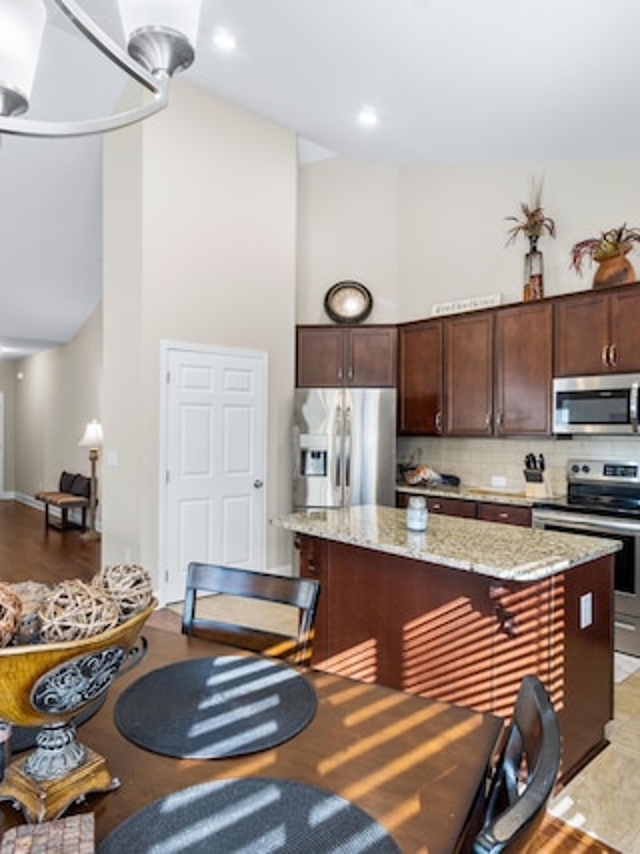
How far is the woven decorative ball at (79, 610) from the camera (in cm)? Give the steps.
Endpoints: (38, 613), (120, 613)
Physical size ≈ 12.0 cm
Size in the image = 120 − 38 = 82 px
Focal length ≈ 580 px
Distance = focal length × physical size ÷ size in the image = 580 × 12.0 ÷ 82 = 84.9 cm
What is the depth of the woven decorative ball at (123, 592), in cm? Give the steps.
Endpoints: (107, 565), (143, 610)
Physical size ≈ 9.7 cm
Size in the image = √((143 − 107)² + (610 − 565)²) = 58 px
Distance = focal length × physical size ÷ size in the image = 580 × 9.7 ÷ 58 = 97.0 cm
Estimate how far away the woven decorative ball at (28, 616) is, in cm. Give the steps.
Endpoints: (30, 580), (32, 643)
Physical size ≈ 9.4 cm
Size in the image = √((32 − 30)² + (643 − 580)²) = 63 px
Distance = focal length × physical size ÷ size in the image = 580 × 9.4 ÷ 63 = 86.5 cm
